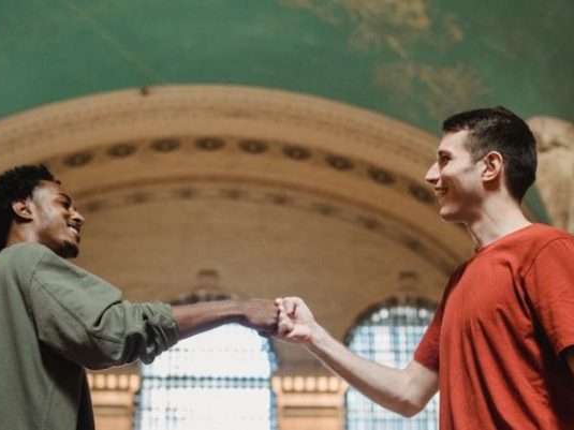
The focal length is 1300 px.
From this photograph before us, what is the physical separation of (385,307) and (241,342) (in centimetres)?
217

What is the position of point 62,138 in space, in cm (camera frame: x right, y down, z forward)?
(-293, -99, 1700)

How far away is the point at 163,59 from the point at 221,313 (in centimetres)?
1178

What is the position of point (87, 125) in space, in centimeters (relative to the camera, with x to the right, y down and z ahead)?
(-259, -115, 1688)

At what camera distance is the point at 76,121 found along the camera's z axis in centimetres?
1675

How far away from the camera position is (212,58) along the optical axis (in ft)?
52.8

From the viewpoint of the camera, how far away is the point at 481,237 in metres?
4.35

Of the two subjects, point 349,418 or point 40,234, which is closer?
point 40,234

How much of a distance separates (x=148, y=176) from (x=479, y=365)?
48.9ft

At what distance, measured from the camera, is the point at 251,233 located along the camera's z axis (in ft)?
62.7

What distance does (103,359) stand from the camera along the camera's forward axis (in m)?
4.24

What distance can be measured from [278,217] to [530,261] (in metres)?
15.1

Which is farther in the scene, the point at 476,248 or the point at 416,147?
the point at 416,147

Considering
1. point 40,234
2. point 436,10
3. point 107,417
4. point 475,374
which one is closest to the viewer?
point 475,374

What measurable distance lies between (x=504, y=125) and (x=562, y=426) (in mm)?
1075

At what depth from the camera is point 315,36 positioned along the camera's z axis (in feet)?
51.1

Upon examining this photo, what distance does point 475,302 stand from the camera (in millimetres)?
4069

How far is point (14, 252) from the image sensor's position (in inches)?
179

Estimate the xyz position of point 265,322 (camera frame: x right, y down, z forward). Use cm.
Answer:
(-8, 38, 458)

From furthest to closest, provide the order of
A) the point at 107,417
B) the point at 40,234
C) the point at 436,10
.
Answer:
the point at 107,417, the point at 436,10, the point at 40,234

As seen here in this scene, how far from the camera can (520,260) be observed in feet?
13.3

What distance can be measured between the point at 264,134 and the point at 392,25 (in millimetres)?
2990
